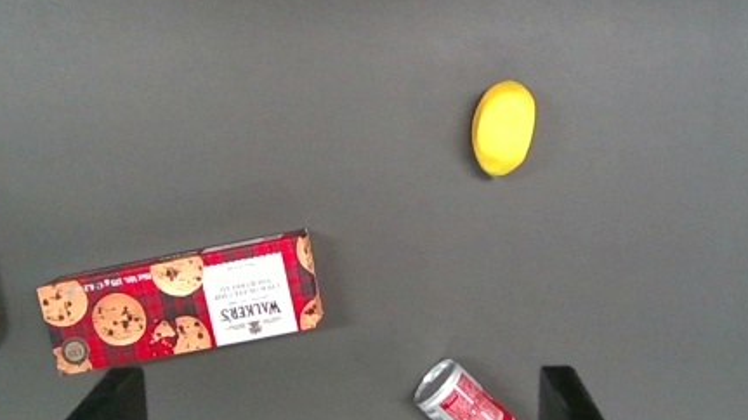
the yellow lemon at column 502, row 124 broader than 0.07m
No.
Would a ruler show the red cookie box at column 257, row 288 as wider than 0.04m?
Yes.
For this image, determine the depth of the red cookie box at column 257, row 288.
Approx. 0.567m.
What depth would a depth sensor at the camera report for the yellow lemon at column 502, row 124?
Approx. 0.545m.
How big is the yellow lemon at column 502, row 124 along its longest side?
Approx. 0.074m.
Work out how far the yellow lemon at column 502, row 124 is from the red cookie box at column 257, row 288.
Approx. 0.240m.
